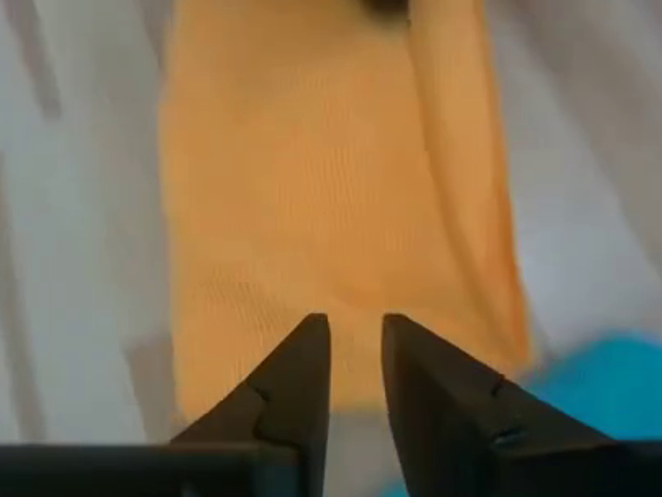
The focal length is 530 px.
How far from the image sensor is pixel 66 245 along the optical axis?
195 mm

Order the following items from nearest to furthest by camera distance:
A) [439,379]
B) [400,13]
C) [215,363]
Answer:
[439,379] → [215,363] → [400,13]

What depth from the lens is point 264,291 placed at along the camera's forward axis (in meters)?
0.17

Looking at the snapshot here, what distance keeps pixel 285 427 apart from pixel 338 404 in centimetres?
11.7

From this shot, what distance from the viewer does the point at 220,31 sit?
0.20 m

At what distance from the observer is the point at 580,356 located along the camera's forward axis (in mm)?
169

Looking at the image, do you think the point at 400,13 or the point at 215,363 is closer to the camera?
the point at 215,363

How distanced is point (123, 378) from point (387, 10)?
0.535 feet

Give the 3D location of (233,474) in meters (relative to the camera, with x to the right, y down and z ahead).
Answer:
(-0.006, 0.015, 0.034)

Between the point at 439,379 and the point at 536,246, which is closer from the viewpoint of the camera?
the point at 439,379

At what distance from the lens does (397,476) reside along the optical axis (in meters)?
0.17

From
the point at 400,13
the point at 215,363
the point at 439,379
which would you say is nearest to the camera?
the point at 439,379

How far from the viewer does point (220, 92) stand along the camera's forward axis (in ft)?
0.64

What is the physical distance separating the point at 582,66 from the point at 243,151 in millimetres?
129

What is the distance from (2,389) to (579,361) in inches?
7.60

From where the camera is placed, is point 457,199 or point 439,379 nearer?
point 439,379

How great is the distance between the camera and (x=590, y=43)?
202mm

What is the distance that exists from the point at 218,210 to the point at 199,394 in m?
0.06

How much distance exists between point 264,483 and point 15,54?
0.25 meters

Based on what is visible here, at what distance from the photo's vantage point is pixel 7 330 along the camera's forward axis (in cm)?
18.7

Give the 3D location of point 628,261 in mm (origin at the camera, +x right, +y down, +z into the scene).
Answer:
(98, 4, 180)

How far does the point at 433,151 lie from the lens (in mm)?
182

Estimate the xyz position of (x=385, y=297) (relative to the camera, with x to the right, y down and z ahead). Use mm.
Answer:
(17, 16, 171)
